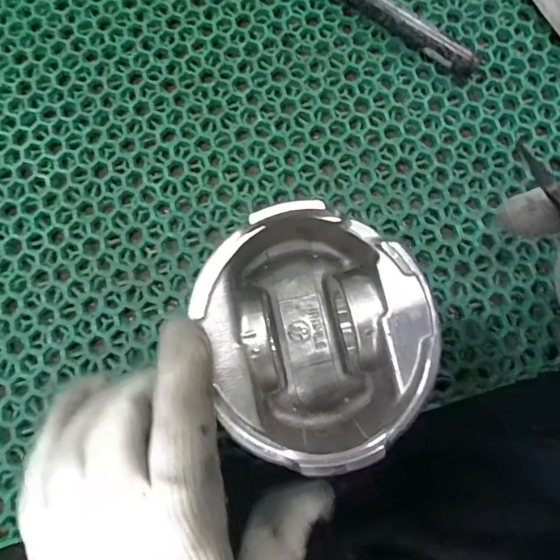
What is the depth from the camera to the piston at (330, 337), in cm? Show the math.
Edge pixels: (314, 200), (314, 476)
Actual size across the view ~ 11.8 cm
Size in pixels = 476 - 200 = 276 px
Focal length ~ 470 px
Distance from the camera = focal length * actual size / size in pixels = 470 * 11.8 / 276 = 20.1 cm
